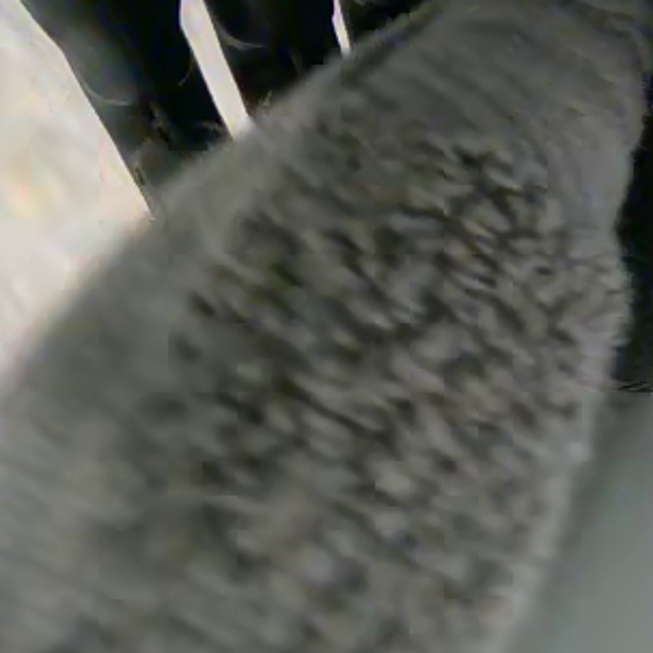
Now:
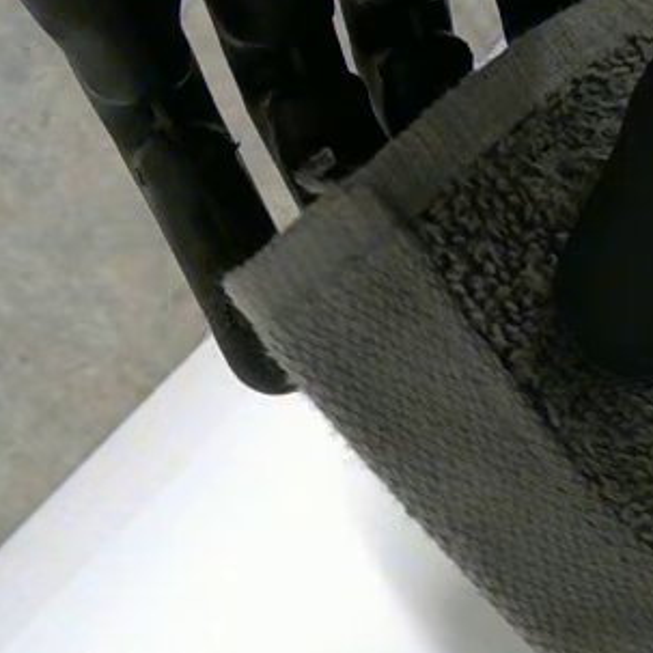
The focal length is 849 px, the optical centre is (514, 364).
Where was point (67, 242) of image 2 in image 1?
[96, 249]
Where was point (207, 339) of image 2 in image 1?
hidden
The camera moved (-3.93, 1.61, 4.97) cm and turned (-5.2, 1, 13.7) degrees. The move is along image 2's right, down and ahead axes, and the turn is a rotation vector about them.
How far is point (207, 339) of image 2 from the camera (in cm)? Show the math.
In image 1: hidden, so can't triangulate
Depth ~ 54.1 cm
